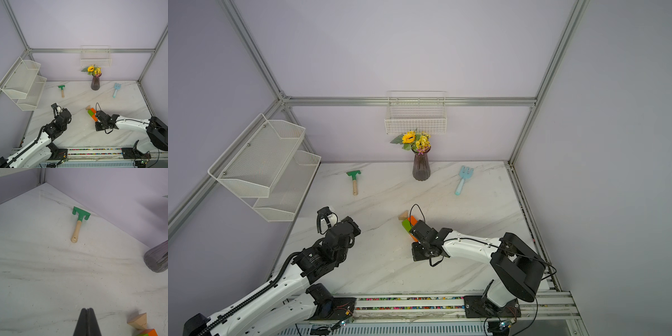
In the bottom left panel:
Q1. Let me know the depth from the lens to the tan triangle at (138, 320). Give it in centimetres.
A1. 26.8 centimetres or so.

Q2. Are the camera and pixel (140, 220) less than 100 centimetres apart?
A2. yes

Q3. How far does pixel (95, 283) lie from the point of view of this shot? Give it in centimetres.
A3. It's about 31.8 centimetres away.

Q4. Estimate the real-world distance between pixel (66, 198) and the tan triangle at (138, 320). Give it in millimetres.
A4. Just about 524 millimetres.

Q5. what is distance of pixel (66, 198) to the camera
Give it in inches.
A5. 20.3 inches.

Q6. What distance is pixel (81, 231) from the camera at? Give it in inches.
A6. It's roughly 16.7 inches from the lens.

